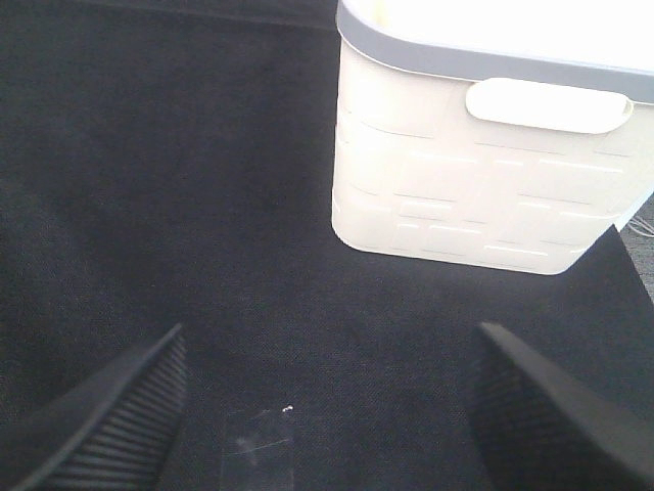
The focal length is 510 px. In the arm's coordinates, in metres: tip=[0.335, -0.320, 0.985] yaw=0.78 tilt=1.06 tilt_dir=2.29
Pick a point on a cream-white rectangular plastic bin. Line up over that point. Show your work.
Cream-white rectangular plastic bin: at (481, 194)
Where the gripper would land: below the image
Offset right in the image ≈ 0.130 m
Offset up in the image ≈ 0.194 m
Image right, in the arm's axes = (cos(yaw), sin(yaw)) = (cos(0.78), sin(0.78)) = (0.711, 0.703)
Image up, in the arm's axes = (-sin(yaw), cos(yaw)) = (-0.703, 0.711)
Move = offset right × image right + offset up × image up = 0.130 × (0.711, 0.703) + 0.194 × (-0.703, 0.711) = (-0.044, 0.229) m
Goal = tip + move = (0.335, -0.320) + (-0.044, 0.229) = (0.291, -0.091) m
Distance to move = √((-0.044)² + 0.229²) = 0.233 m
Lined up before moving (within 0.02 m)? 0.233 ≥ 0.02, so no
